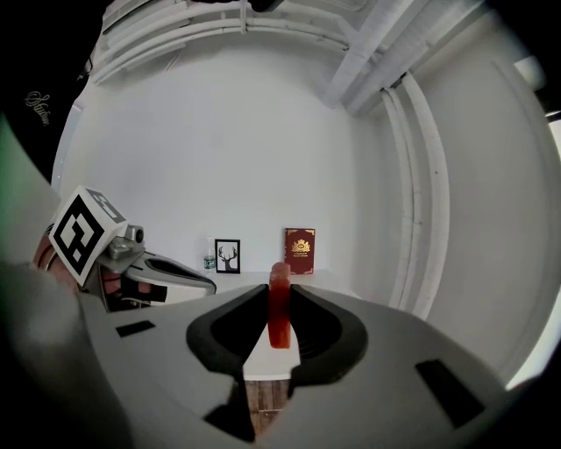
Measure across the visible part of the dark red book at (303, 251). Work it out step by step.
Actual size ≈ 17.0 cm
Endpoints: (285, 251), (314, 251)
Size in pixels = 314 − 285 = 29 px
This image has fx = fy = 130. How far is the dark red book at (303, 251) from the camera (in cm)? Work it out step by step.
Distance from the camera = focal length × actual size / size in pixels = 130 × 17.0 / 29 = 76.2 cm
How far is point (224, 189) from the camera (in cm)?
72.5
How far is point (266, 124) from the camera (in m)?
0.742
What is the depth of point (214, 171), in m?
0.711
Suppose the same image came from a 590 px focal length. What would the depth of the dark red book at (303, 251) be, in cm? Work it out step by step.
Distance from the camera = focal length × actual size / size in pixels = 590 × 17.0 / 29 = 345.9 cm
